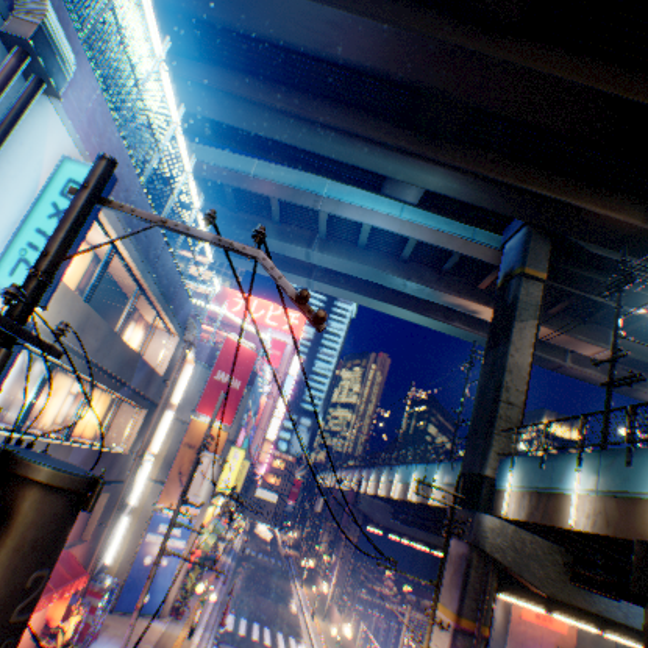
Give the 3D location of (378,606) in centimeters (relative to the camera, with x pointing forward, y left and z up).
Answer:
(5533, -558, -2915)

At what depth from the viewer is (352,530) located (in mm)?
52925

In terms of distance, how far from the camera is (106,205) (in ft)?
16.2

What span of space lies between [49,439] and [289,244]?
26.3m

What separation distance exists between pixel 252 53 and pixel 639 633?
32.0m

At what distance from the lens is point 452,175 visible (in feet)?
83.7

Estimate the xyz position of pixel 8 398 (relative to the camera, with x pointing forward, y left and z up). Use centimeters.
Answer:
(1119, 714, -165)

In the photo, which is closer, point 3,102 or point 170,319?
point 3,102

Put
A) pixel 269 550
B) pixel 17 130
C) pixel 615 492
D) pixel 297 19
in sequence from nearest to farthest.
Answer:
pixel 17 130 → pixel 615 492 → pixel 297 19 → pixel 269 550

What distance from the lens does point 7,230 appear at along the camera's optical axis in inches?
292

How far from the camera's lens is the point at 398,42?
62.1 ft

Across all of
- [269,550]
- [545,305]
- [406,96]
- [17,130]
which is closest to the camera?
[17,130]

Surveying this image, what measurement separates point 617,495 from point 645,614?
3.80 metres

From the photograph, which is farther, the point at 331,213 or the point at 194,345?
the point at 331,213

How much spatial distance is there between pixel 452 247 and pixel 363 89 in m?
13.0

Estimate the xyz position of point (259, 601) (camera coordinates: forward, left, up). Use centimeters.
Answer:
(3646, 453, -1910)

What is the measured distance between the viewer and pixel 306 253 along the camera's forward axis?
36862 mm

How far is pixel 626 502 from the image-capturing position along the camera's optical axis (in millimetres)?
15312

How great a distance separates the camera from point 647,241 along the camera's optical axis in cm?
2587

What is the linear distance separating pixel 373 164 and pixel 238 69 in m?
8.76

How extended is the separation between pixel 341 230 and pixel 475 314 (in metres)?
11.9

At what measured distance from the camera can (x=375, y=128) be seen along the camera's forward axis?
25.0m

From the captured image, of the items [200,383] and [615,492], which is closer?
[615,492]
